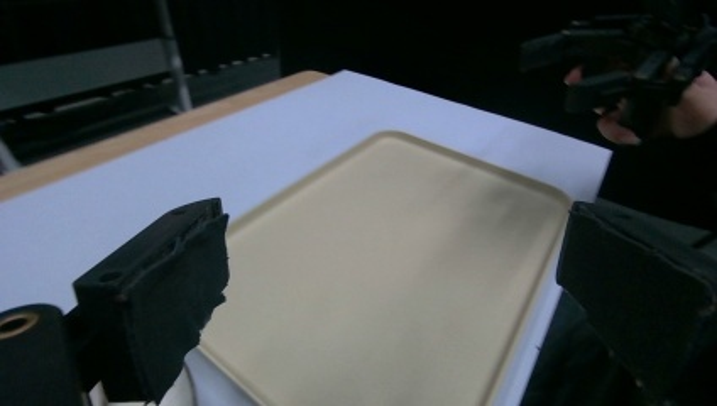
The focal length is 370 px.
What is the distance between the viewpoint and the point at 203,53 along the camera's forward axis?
2.28 meters

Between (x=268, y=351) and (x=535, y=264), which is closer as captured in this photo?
(x=268, y=351)

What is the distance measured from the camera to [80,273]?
312mm

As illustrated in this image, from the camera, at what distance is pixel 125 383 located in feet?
0.20

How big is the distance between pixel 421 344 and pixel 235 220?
0.678 ft

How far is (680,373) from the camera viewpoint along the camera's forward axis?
0.06m

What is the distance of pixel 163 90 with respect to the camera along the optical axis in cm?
222.8

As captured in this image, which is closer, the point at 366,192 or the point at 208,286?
the point at 208,286

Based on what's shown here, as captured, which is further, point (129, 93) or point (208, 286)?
point (129, 93)

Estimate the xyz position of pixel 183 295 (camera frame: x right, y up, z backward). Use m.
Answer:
(-0.036, -0.019, -0.075)

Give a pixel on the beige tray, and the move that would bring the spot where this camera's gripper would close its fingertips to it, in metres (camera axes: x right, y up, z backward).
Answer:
(398, 273), offset (0.026, -0.055, -0.216)

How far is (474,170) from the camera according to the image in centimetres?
47.5

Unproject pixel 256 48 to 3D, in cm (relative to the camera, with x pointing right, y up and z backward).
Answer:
(-71.2, 107.8, -254.1)

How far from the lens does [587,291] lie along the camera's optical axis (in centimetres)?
8.6

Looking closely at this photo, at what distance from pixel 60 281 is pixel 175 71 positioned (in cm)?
169.6

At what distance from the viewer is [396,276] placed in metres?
0.33

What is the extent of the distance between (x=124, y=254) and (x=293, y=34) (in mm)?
1570

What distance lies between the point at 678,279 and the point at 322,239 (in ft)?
1.02
